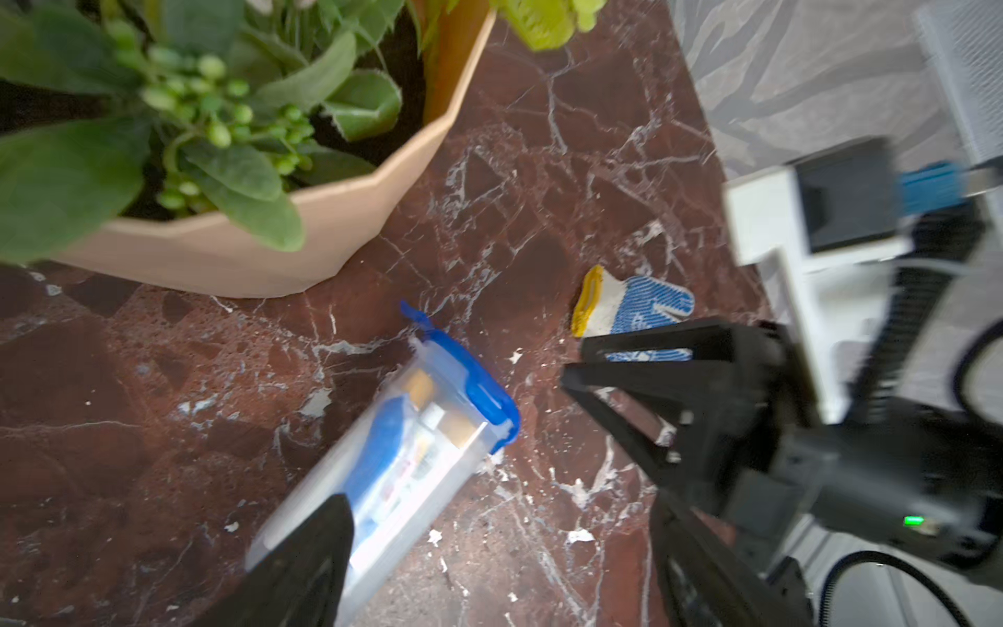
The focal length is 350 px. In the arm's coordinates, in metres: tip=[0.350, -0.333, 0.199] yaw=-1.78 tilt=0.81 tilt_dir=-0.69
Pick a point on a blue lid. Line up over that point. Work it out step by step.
Blue lid: pixel (489, 397)
Going straight down, the gripper lands at: (410, 456)
Error right in the picture ≈ 0.038 m
Error up in the picture ≈ 0.029 m
Picture right, in the arm's axes = (cos(yaw), sin(yaw)) = (cos(-1.78), sin(-1.78)) = (-0.208, -0.978)
Picture up, in the arm's axes = (-sin(yaw), cos(yaw)) = (0.978, -0.208)
Move = error right × picture right + error up × picture up = 0.038 × (-0.208, -0.978) + 0.029 × (0.978, -0.208) = (0.020, -0.043) m
New position = tip + move = (0.350, -0.333) + (0.020, -0.043) = (0.370, -0.376) m
Distance to move = √(0.020² + (-0.043)²) = 0.047 m
Lined up before the move (within 0.02 m)? 0.047 ≥ 0.02, so no
